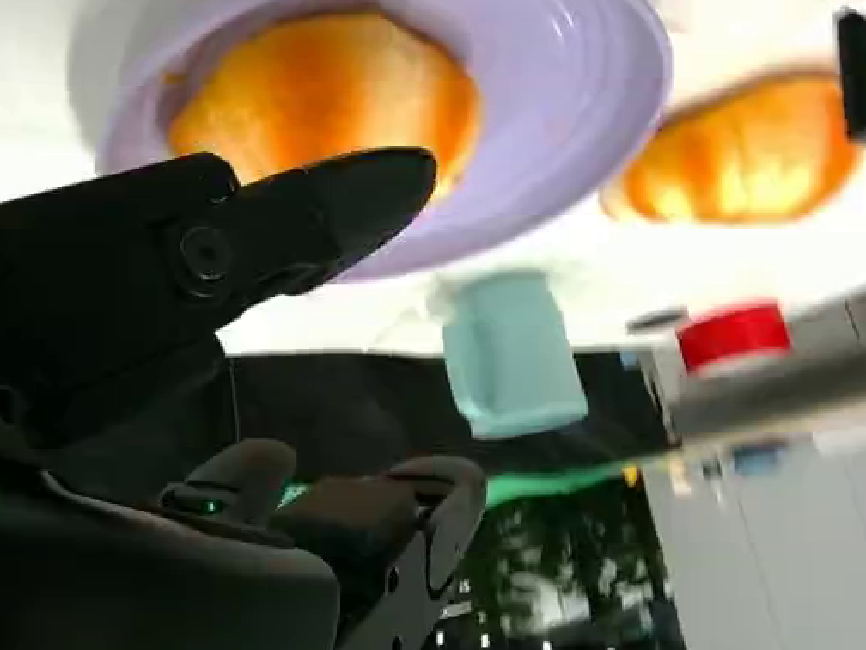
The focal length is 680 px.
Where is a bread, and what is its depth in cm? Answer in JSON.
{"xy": [325, 85], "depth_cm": 18.7}
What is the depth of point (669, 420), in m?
1.152
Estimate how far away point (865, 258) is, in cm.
54.9
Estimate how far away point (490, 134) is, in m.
0.266
